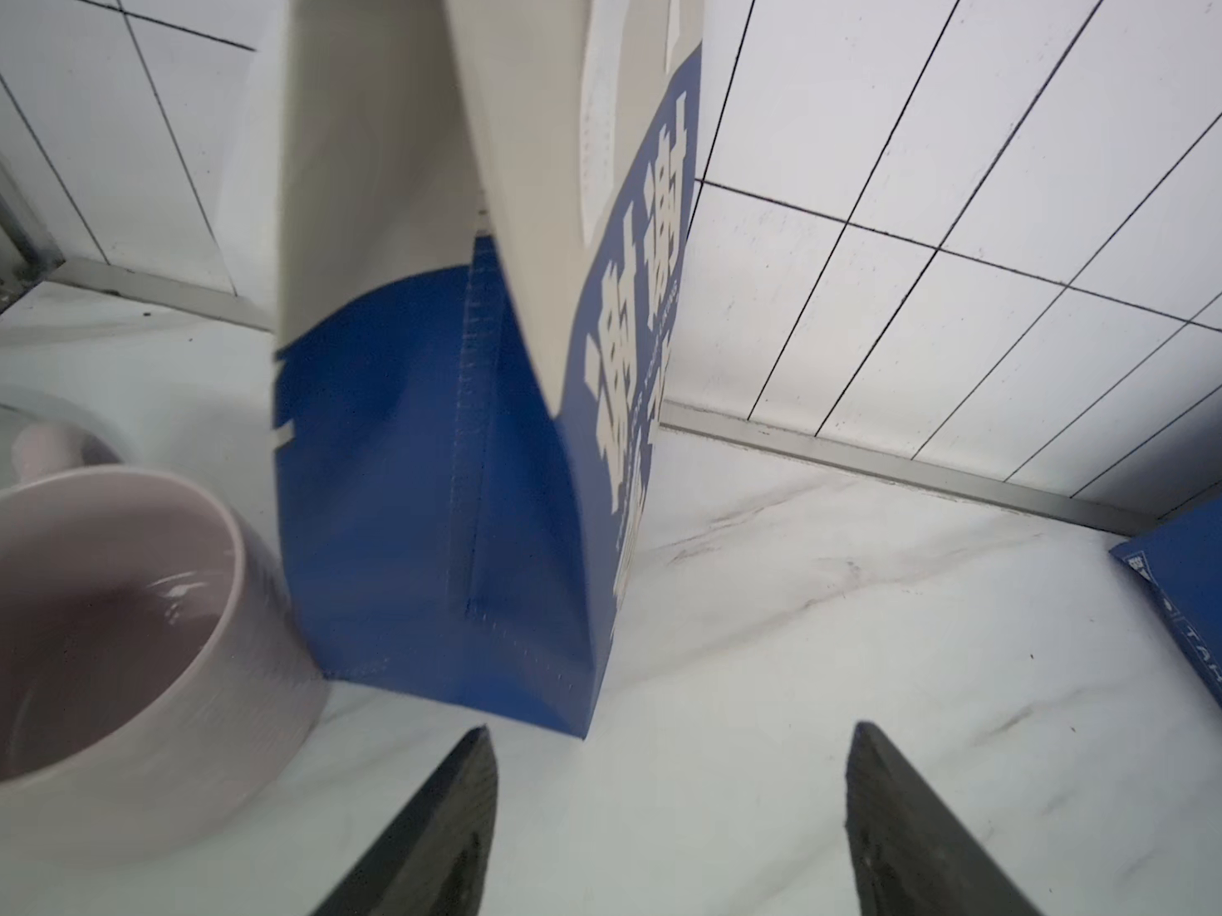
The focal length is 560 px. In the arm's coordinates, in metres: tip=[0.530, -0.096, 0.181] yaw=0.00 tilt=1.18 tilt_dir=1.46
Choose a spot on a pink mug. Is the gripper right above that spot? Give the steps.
Pink mug: pixel (41, 621)
Spot straight below the gripper: (550, 847)
Gap right in the picture ≈ -0.183 m
Gap up in the picture ≈ 0.054 m
Picture right, in the arm's axes = (cos(yaw), sin(yaw)) = (cos(0.00), sin(0.00)) = (1.000, 0.000)
Picture up, in the arm's axes = (-sin(yaw), cos(yaw)) = (0.000, 1.000)
Move = gap right × picture right + gap up × picture up = -0.183 × (1.000, 0.000) + 0.054 × (0.000, 1.000) = (-0.183, 0.054) m
Target = tip + move = (0.530, -0.096) + (-0.183, 0.054) = (0.347, -0.042) m
Distance to move = √((-0.183)² + 0.054²) = 0.191 m
Lined up (within 0.02 m)? 0.191 ≥ 0.02, so no
